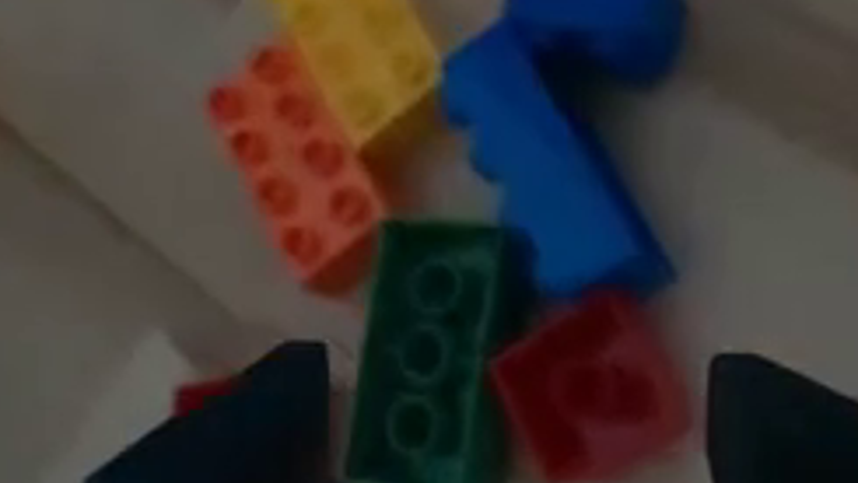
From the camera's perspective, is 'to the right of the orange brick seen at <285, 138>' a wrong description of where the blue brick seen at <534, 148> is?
no
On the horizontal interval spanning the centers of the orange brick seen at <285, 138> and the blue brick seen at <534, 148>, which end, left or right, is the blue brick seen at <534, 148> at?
right
